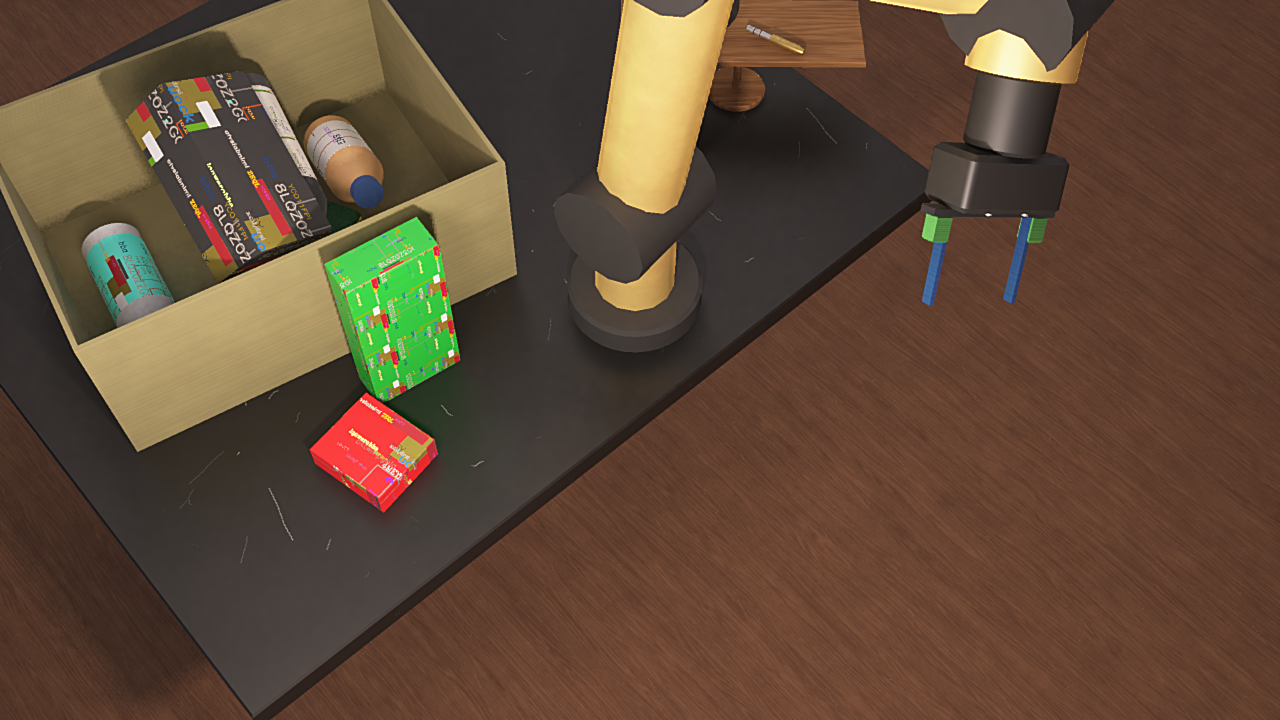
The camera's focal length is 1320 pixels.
Need the farther of the box at 395,309 and the plug at 777,40 from the camera. Reply in plain English.
Looks like the plug.
what is distance of the spot at pixel 731,21 to the camera
(Unit: centimeters) Reply in plain English.
About 138 centimeters.
Which is nearest the camera out of the spot at pixel 204,79 and the spot at pixel 1038,45? Reply in plain English.
That would be the spot at pixel 1038,45.
Distance from camera to the spot at pixel 815,53 minus distance to the spot at pixel 517,507: what is it? (Unit: centimeters) Reply in plain English.
I'd say 19 centimeters.
